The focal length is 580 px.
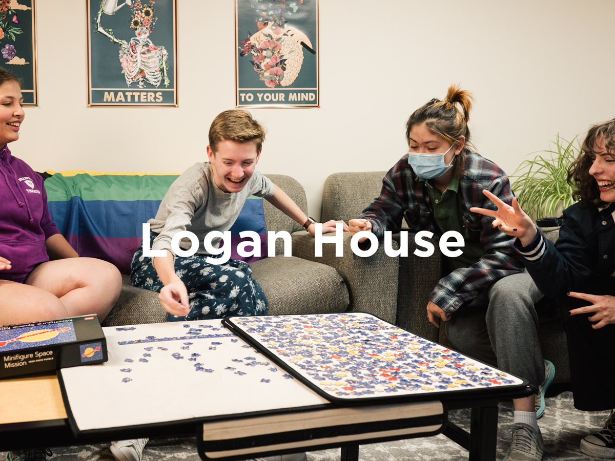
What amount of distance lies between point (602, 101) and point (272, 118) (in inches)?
75.9

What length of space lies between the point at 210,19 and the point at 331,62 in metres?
0.64

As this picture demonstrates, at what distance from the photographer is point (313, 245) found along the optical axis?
239 centimetres

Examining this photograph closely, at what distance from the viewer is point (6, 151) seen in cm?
185

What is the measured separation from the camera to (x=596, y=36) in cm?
330

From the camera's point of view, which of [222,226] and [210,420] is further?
[222,226]

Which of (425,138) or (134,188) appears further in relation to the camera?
(134,188)

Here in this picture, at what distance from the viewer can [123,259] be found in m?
2.35

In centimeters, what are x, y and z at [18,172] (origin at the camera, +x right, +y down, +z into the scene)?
(-94, -19, 186)

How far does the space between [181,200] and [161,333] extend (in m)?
0.72

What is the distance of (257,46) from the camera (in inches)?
115

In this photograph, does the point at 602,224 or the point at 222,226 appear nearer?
the point at 602,224

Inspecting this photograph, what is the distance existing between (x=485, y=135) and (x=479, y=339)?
159 centimetres

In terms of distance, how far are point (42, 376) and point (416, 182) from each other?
1.56 m

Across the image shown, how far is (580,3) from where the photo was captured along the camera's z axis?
325cm

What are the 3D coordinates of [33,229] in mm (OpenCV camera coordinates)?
(-881, -4, 1846)

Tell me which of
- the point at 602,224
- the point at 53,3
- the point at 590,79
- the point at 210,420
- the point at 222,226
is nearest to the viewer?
the point at 210,420

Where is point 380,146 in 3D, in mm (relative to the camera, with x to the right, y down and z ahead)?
(394, -452, 3112)

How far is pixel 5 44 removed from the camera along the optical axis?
2.68 metres

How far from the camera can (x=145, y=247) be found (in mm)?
2105

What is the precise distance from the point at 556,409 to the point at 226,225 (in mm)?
1380

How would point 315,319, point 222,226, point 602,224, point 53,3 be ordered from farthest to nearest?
point 53,3 → point 222,226 → point 602,224 → point 315,319

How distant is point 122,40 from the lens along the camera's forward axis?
2.77 m
